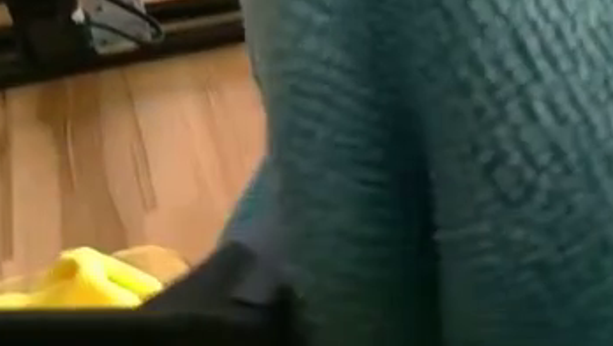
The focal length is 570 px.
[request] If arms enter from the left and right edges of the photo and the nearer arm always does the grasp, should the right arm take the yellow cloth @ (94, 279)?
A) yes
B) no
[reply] B
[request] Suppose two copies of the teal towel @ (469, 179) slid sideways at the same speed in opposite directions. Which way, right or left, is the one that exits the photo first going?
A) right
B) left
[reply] A
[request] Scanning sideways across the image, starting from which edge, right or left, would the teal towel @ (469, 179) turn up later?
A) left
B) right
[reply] A
